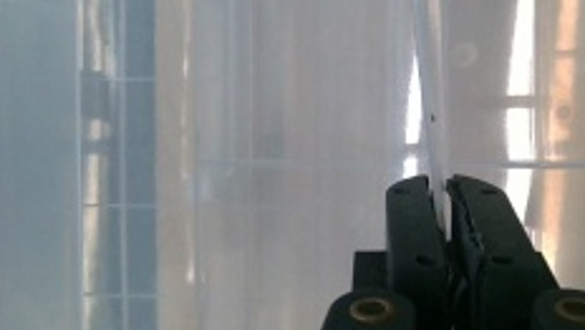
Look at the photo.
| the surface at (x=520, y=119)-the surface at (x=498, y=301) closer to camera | The surface at (x=498, y=301). |
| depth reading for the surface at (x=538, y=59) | 263 mm. |
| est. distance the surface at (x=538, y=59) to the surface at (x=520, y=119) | 31 mm. |
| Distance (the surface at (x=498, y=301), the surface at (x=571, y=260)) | 208 mm. |
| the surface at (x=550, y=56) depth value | 260 mm. |
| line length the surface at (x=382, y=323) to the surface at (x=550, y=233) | 222 mm. |
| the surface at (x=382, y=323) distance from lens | 72 mm. |
